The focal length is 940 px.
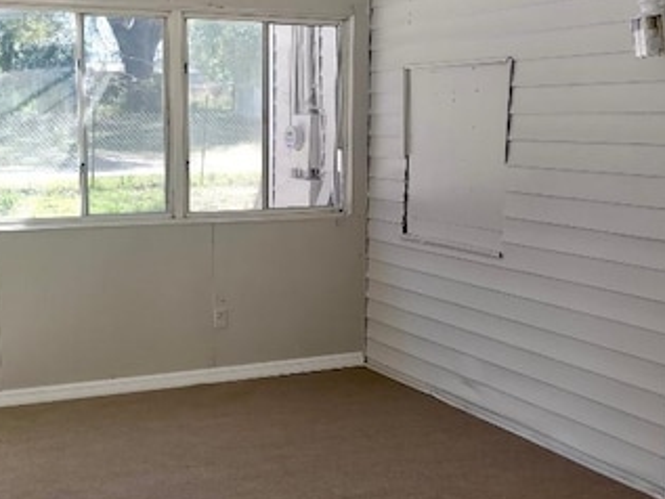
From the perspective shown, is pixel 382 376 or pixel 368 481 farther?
pixel 382 376

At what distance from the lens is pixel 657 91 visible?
3878 millimetres

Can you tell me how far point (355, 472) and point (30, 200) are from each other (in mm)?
2351

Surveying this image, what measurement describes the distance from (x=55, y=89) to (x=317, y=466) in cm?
249

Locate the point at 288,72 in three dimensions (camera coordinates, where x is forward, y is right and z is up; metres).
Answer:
(5.78, -0.28, 1.09)

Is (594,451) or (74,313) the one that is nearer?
(594,451)

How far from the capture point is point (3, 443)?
449 centimetres

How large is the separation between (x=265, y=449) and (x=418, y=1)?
104 inches

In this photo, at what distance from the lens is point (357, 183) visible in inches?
233

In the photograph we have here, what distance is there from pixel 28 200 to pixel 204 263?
109 centimetres

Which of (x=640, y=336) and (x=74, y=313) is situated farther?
(x=74, y=313)

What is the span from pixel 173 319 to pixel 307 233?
3.27 ft

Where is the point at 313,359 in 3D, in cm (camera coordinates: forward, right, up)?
(594, -12, -70)

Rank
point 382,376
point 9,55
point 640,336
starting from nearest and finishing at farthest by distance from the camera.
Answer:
point 640,336, point 9,55, point 382,376

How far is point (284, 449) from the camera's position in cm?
448

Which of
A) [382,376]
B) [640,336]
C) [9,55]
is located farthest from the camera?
[382,376]

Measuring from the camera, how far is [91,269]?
5.24 meters

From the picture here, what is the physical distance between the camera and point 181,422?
191 inches

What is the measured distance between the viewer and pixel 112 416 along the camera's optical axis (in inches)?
195

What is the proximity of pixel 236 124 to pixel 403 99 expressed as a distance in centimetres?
101

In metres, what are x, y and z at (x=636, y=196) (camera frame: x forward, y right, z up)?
(4.00, 1.26, 0.22)

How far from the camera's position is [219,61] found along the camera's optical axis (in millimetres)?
5512

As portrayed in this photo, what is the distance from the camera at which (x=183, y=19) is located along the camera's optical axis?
5.35 metres
